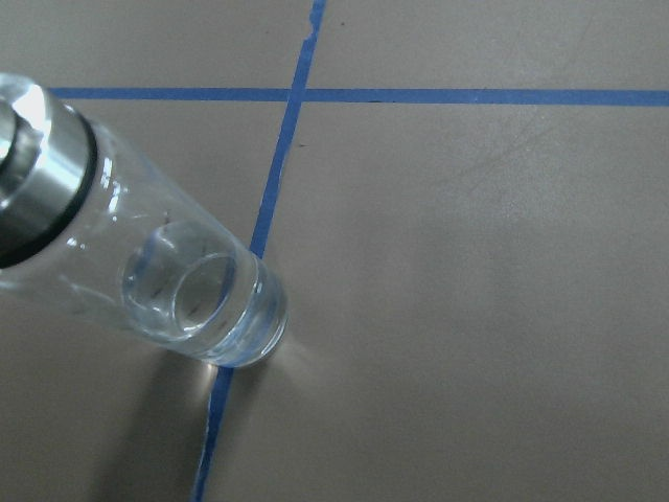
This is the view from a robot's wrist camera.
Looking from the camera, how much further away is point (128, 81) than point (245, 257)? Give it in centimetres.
by 13.6 cm
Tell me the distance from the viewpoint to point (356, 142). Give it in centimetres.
It's 29.5 cm away.
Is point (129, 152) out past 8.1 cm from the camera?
yes
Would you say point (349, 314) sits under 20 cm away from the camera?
no
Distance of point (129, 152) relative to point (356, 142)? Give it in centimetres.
~16.9 cm
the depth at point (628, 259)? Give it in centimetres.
Roughly 23.7 cm from the viewpoint.
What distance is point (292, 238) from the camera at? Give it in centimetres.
Approximately 28.2 cm.
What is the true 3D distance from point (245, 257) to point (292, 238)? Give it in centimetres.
Approximately 6.4 cm.
